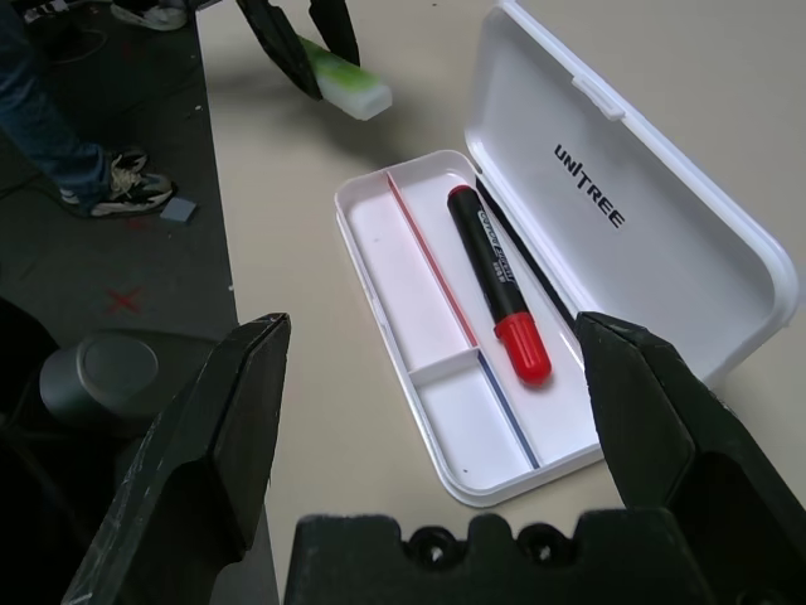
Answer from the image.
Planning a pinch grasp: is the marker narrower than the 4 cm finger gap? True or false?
true

